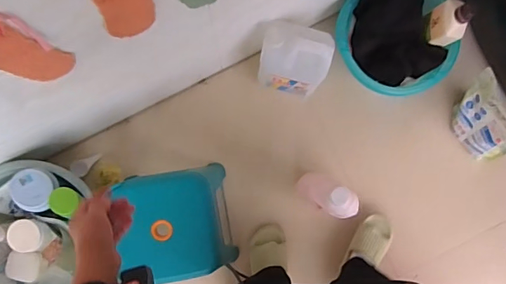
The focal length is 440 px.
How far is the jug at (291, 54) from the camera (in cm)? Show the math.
Opposite edges: (261, 47), (329, 68)
Physical size: about 19.0 cm
Apparent size = sqrt((329 - 261)^2 + (68 - 47)^2) = 71 px
Distance = focal length * physical size / apparent size = 440 * 19.0 / 71 = 117.7 cm
